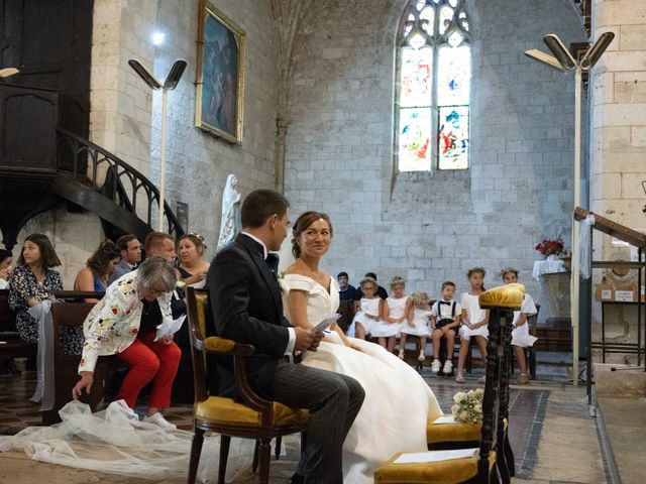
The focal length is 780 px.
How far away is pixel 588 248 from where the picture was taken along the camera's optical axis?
6.29 m

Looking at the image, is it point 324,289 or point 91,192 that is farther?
point 91,192

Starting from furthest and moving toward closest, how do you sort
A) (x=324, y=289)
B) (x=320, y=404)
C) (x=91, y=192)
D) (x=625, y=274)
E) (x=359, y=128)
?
(x=359, y=128)
(x=91, y=192)
(x=625, y=274)
(x=324, y=289)
(x=320, y=404)

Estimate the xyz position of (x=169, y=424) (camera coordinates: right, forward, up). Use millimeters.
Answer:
(-877, 4449, -1038)

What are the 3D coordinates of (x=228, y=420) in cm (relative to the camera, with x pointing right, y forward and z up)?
(-36, 295, -68)

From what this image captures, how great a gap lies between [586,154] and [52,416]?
9.91 meters

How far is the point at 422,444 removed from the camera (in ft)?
10.5

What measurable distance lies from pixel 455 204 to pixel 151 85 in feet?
21.6

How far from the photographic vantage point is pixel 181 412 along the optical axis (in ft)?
17.3

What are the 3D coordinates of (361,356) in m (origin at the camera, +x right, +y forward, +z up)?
(0.17, 3.43, -0.50)

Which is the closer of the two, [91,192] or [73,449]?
[73,449]

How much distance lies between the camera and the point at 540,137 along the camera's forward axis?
45.2 ft

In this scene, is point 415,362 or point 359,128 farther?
point 359,128

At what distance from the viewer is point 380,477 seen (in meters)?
2.51

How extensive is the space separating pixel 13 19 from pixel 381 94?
22.8 feet

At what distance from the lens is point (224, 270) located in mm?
2924

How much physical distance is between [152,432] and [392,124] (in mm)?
11325

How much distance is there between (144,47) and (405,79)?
616cm

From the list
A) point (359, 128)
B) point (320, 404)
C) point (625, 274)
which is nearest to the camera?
point (320, 404)

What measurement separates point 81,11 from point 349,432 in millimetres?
8122

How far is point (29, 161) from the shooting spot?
864 centimetres

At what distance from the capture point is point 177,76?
947 cm

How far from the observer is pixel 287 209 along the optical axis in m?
3.16
